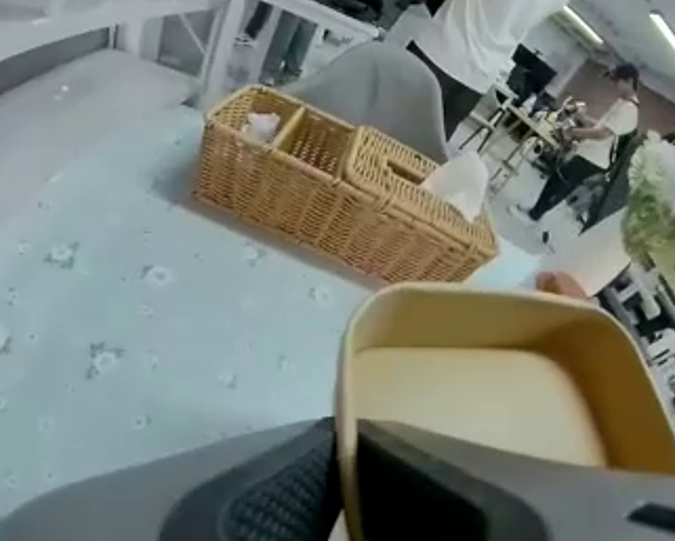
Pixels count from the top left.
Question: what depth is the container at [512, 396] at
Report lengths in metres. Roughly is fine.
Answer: Looks like 0.15 metres.

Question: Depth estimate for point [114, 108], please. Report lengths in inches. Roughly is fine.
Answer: Close to 41 inches.

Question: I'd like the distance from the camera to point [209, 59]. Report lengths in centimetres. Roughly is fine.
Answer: 136 centimetres from the camera.

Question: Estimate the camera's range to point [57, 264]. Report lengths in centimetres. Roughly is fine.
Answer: I'd say 20 centimetres.

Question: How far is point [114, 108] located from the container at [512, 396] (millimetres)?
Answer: It's about 1509 millimetres.

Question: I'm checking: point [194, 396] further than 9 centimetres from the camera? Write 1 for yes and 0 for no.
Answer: 1

